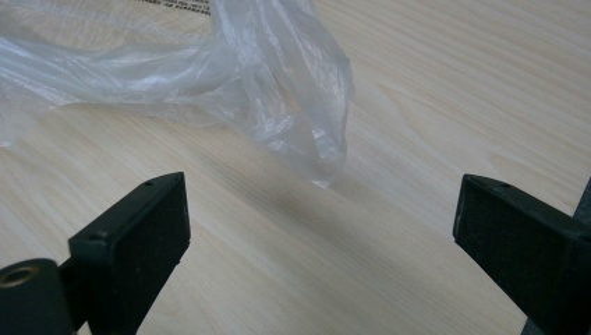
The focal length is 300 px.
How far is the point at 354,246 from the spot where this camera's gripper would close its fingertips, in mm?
87

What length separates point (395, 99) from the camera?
0.213 meters

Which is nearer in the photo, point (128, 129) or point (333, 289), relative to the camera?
point (333, 289)

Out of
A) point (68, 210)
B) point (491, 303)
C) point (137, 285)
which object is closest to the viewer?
point (137, 285)

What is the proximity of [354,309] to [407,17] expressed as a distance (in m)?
0.214

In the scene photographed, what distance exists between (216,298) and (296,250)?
0.055 m

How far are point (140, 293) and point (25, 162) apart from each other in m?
0.209

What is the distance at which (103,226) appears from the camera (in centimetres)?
6.3

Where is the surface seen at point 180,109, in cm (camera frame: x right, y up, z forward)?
(-8.1, 4.2, 21.5)

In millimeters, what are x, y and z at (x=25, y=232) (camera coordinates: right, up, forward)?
(-174, -42, 195)

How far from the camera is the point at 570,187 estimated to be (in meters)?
0.190

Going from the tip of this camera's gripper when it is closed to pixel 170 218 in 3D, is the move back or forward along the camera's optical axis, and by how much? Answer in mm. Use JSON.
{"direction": "back", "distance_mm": 30}

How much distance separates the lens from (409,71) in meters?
0.219

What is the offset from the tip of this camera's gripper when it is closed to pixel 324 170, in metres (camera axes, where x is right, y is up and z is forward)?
(0.009, 0.007, 0.068)

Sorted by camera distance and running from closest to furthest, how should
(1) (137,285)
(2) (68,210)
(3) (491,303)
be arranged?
(1) (137,285), (3) (491,303), (2) (68,210)

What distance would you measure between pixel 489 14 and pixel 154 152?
270mm

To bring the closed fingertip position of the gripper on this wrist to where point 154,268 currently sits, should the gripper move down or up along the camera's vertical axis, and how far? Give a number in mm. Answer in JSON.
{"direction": "down", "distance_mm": 17}

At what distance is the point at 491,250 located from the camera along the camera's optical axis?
0.082m

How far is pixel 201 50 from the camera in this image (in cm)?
22.3

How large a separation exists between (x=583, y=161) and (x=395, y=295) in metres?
0.152

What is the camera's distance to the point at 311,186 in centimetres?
19.7

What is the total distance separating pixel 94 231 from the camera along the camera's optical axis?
0.062 m

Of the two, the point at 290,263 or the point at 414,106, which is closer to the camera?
the point at 290,263

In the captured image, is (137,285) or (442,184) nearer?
(137,285)

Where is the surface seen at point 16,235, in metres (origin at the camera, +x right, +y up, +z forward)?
(-0.180, -0.043, 0.195)

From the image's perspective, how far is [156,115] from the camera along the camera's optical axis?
0.699 ft

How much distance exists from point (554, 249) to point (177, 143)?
202 mm
